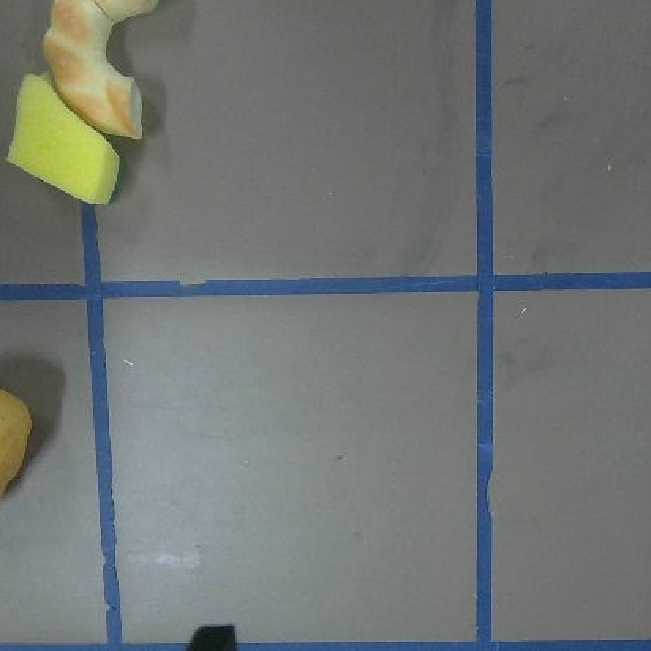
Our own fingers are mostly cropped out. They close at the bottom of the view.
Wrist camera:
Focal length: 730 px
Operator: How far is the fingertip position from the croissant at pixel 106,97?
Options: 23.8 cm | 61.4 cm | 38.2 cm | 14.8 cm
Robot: 38.2 cm
